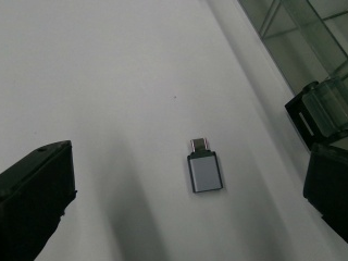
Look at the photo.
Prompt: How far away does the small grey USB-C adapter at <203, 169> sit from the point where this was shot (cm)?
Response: 11.5

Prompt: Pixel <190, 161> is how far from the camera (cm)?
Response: 11.8

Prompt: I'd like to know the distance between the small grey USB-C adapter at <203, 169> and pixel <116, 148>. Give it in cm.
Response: 4.7

